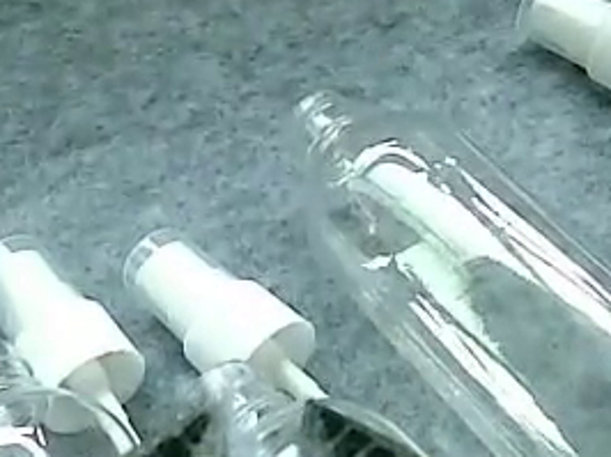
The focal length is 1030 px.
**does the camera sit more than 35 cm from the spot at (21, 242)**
no

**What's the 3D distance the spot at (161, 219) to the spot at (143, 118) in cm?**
about 3.7 cm

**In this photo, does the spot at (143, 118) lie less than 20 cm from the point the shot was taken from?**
no

